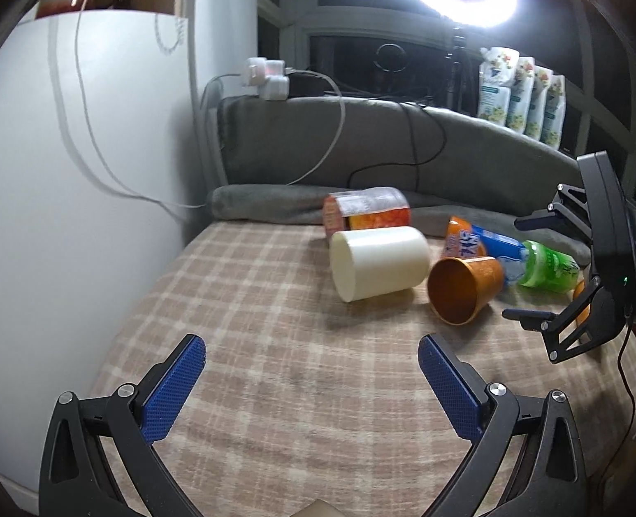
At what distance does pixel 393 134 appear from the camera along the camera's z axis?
338 millimetres

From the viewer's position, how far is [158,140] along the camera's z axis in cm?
30.0

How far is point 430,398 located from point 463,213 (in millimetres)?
293

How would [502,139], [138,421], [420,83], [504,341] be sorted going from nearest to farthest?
[138,421], [504,341], [502,139], [420,83]

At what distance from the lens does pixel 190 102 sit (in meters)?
0.346

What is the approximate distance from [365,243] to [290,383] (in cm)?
14.2

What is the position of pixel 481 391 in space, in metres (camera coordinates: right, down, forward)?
(0.053, 0.043, 0.061)

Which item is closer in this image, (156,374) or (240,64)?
(156,374)

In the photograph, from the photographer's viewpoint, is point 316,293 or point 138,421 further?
point 316,293

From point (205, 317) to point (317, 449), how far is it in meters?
0.170

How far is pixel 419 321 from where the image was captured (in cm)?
24.5

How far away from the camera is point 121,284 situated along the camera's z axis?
0.268 metres

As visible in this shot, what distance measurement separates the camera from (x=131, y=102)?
8.72 inches

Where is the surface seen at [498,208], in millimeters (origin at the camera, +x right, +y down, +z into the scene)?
(325, -92, 364)

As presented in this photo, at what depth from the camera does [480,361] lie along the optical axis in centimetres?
19.9

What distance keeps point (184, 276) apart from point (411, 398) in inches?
11.42

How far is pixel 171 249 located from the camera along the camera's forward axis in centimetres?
37.7
